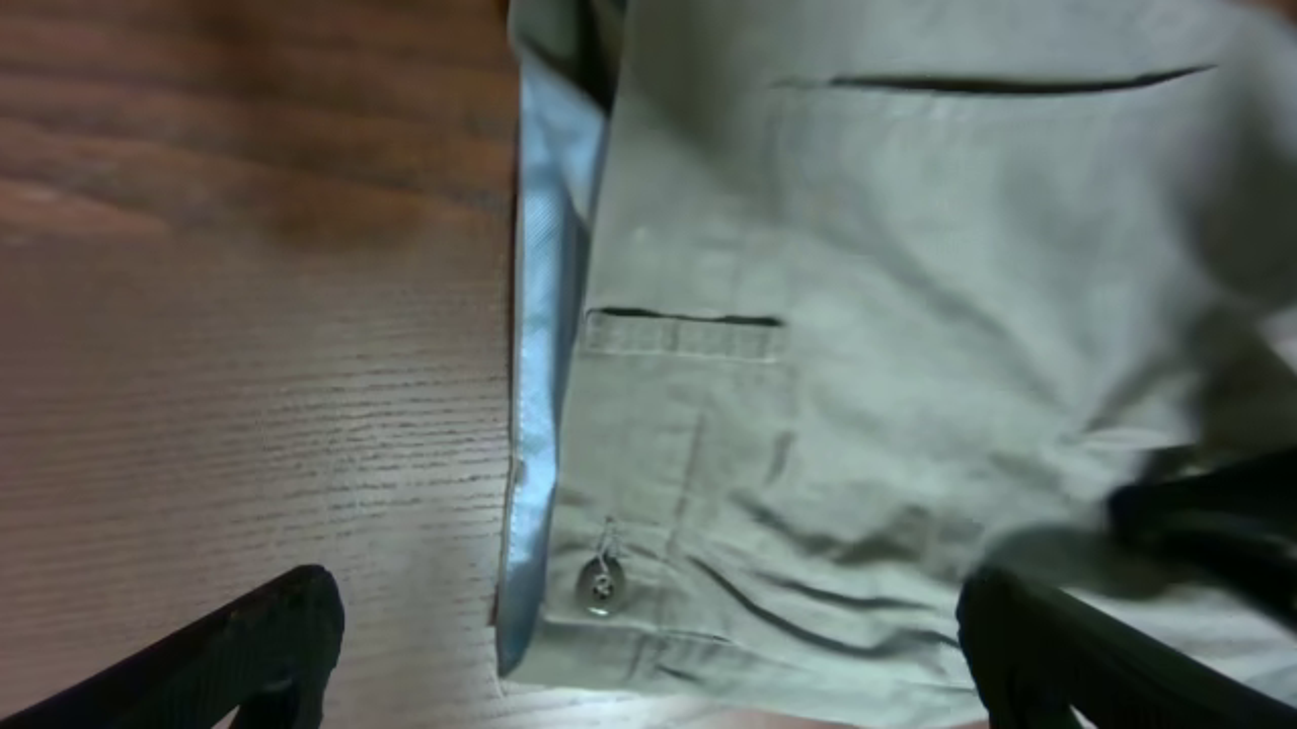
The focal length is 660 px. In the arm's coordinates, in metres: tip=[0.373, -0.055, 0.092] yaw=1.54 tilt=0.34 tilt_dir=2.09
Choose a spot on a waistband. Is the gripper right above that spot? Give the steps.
Waistband: pixel (544, 365)
Where the gripper would land: (546, 382)
Error right in the picture ≈ -0.001 m
Error up in the picture ≈ 0.005 m
Picture right, in the arm's axes = (cos(yaw), sin(yaw)) = (cos(1.54), sin(1.54)) = (0.031, 1.000)
Picture up, in the arm's axes = (-sin(yaw), cos(yaw)) = (-1.000, 0.031)
Move = error right × picture right + error up × picture up = -0.001 × (0.031, 1.000) + 0.005 × (-1.000, 0.031) = (-0.005, -0.001) m
New position = tip + move = (0.373, -0.055) + (-0.005, -0.001) = (0.368, -0.056) m
Distance to move = √((-0.005)² + (-0.001)²) = 0.005 m
Lined up (within 0.02 m)? 0.005 < 0.02, so yes
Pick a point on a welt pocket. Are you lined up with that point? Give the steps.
Welt pocket: pixel (688, 327)
Where the gripper would land: (546, 382)
Error right in the picture ≈ 0.043 m
Error up in the picture ≈ 0.014 m
Picture right, in the arm's axes = (cos(yaw), sin(yaw)) = (cos(1.54), sin(1.54)) = (0.031, 1.000)
Picture up, in the arm's axes = (-sin(yaw), cos(yaw)) = (-1.000, 0.031)
Move = error right × picture right + error up × picture up = 0.043 × (0.031, 1.000) + 0.014 × (-1.000, 0.031) = (-0.013, 0.043) m
New position = tip + move = (0.373, -0.055) + (-0.013, 0.043) = (0.360, -0.012) m
Distance to move = √((-0.013)² + 0.043²) = 0.045 m
Lined up (within 0.02 m)? 0.045 ≥ 0.02, so no
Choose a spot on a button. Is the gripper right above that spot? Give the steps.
Button: pixel (598, 590)
Where the gripper would land: (546, 382)
Error right in the picture ≈ 0.014 m
Error up in the picture ≈ -0.075 m
Picture right, in the arm's axes = (cos(yaw), sin(yaw)) = (cos(1.54), sin(1.54)) = (0.031, 1.000)
Picture up, in the arm's axes = (-sin(yaw), cos(yaw)) = (-1.000, 0.031)
Move = error right × picture right + error up × picture up = 0.014 × (0.031, 1.000) + (-0.075) × (-1.000, 0.031) = (0.075, 0.012) m
New position = tip + move = (0.373, -0.055) + (0.075, 0.012) = (0.448, -0.043) m
Distance to move = √(0.075² + 0.012²) = 0.076 m
Lined up (within 0.02 m)? 0.076 ≥ 0.02, so no
